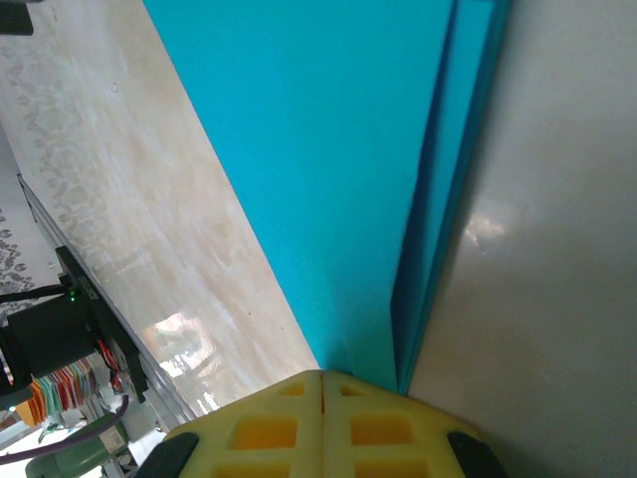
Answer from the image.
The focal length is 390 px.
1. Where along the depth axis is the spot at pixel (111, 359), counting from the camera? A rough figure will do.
approx. 35 cm
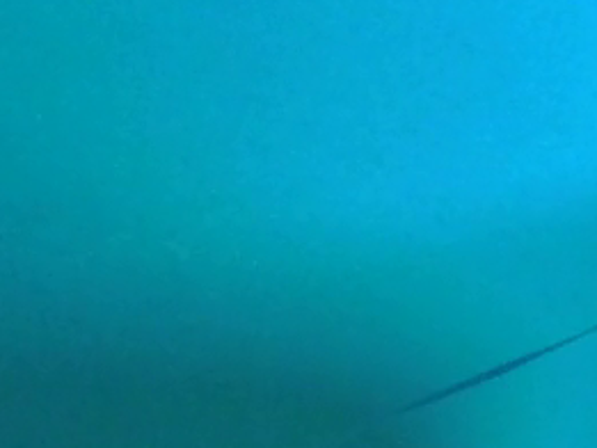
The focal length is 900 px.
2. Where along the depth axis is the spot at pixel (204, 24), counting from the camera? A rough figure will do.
approx. 6 cm
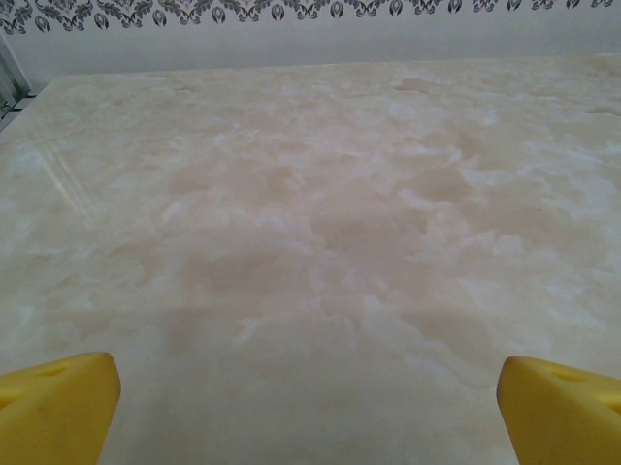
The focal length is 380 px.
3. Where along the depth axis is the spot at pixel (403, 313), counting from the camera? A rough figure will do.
approx. 19 cm
